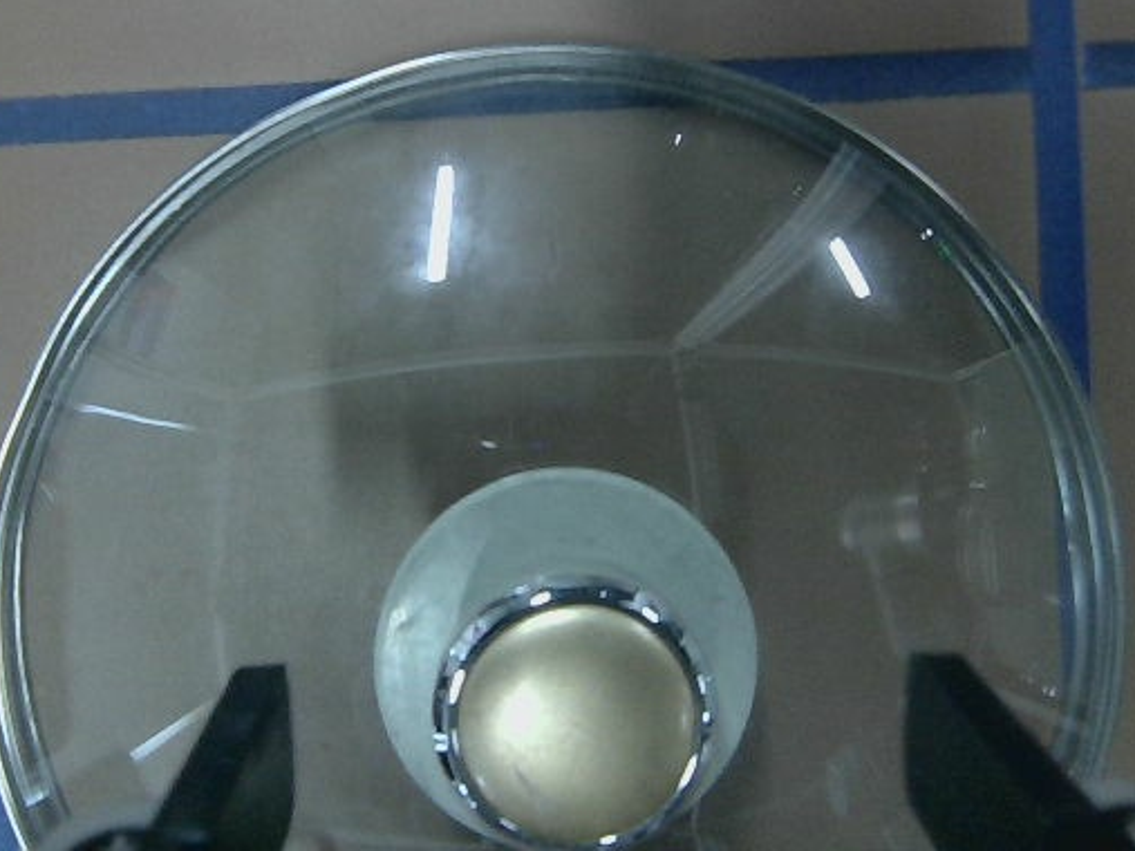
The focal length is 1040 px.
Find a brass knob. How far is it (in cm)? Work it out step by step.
Pixel: (571, 726)
Edge pixels: (491, 640), (666, 807)
Size in pixels = √((666 - 491)² + (807 - 640)²) = 242 px
True size ≈ 3.7 cm
Depth = focal length × true size / size in pixels = 1040 × 3.7 / 242 = 15.9 cm
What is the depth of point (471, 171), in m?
0.22
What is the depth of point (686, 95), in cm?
21.9
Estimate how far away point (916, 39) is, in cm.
22.2
